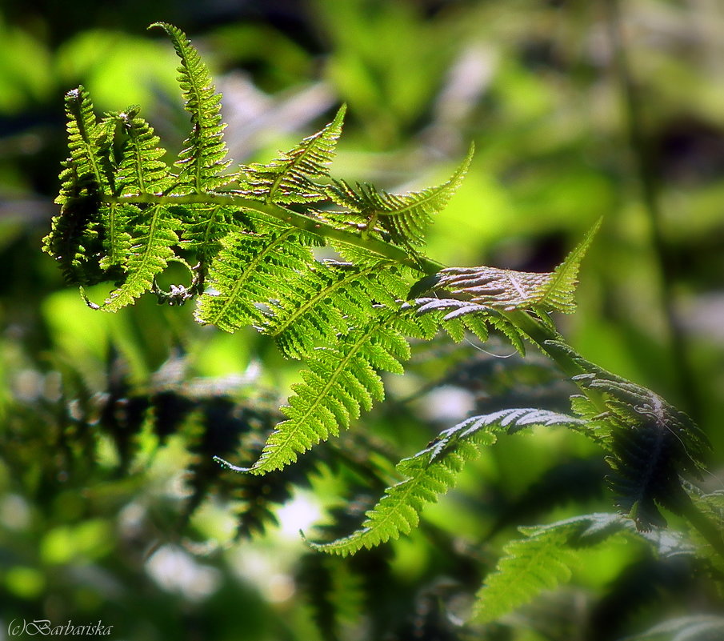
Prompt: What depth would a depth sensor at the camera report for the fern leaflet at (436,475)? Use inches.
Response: Roughly 12.5 inches.

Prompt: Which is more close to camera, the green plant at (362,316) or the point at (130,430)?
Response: The green plant at (362,316).

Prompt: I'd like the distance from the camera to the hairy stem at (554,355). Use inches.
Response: Roughly 12.5 inches.

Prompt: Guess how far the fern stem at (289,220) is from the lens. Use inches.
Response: Roughly 13.0 inches.

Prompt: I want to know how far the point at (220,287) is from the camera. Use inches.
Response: Roughly 13.0 inches.

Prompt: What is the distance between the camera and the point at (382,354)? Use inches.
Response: Roughly 13.1 inches.

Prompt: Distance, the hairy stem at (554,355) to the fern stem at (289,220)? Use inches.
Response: Roughly 3.4 inches.

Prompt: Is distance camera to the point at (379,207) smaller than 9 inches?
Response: No.

